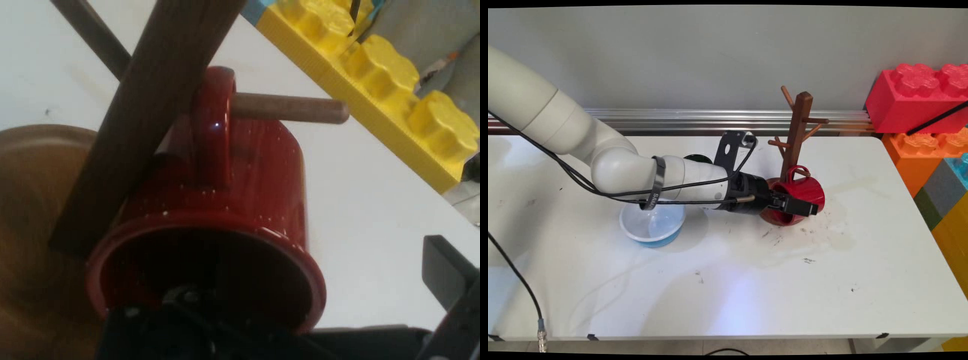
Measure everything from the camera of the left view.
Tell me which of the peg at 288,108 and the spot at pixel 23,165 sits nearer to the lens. The peg at 288,108
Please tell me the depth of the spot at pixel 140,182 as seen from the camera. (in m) 0.180 m
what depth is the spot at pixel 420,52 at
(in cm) 88.2 cm
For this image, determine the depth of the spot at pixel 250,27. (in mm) 518 mm
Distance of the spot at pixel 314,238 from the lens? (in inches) 14.6 in
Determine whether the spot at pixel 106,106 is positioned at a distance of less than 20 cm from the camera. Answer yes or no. No
